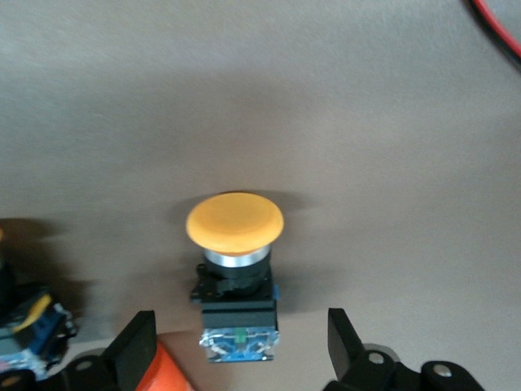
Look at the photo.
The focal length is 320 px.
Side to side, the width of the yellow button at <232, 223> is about 4 cm.
